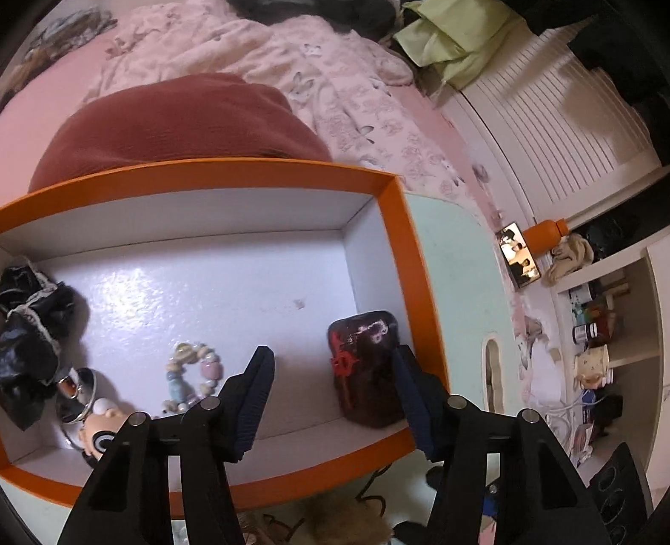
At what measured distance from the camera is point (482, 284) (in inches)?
8.96

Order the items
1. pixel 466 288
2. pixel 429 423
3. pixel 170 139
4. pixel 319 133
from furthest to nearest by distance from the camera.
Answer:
pixel 319 133 → pixel 466 288 → pixel 170 139 → pixel 429 423

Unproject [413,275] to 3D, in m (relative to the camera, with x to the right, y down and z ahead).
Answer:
(0.035, 0.001, 0.115)

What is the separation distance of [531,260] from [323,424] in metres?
0.633

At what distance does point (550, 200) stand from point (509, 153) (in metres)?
0.192

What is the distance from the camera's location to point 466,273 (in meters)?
0.221

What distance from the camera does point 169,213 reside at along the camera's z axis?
10.7 cm

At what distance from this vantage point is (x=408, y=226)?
116 mm

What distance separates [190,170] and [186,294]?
70mm

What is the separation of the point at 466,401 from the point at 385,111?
0.519 metres

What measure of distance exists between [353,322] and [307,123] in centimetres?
39.3

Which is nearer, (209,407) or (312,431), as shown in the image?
(209,407)

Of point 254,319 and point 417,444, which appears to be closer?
point 417,444

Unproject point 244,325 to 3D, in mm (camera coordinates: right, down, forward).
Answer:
(-49, 29, 135)

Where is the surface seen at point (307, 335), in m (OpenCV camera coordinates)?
(-0.016, 0.036, 0.147)

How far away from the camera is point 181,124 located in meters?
0.151

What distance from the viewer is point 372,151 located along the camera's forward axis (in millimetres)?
404

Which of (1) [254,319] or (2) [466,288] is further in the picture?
(2) [466,288]

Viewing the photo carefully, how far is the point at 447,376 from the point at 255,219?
0.123 m

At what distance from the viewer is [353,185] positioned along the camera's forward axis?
0.409 feet

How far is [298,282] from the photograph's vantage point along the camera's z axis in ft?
0.506

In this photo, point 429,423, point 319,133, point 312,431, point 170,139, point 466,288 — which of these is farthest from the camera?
point 319,133

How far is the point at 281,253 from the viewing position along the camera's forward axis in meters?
0.155
